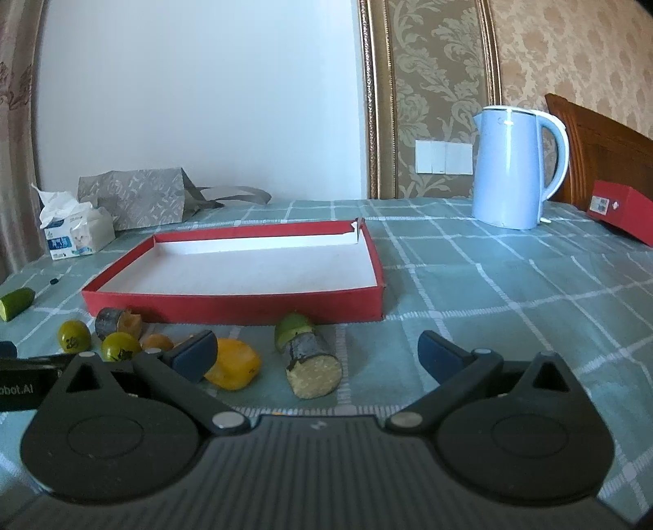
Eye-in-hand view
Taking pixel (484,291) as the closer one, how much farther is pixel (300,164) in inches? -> 21.8 inches.
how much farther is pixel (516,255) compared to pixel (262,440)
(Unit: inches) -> 12.8 inches, approximately.
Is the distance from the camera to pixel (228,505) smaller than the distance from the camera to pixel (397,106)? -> Yes.
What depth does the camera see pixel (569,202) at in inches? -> Looks like 27.4 inches.
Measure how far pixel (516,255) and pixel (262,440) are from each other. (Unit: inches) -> About 17.5 inches, straight-line.
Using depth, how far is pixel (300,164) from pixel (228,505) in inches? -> 34.4 inches
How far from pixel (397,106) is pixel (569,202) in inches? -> They're about 24.4 inches apart.
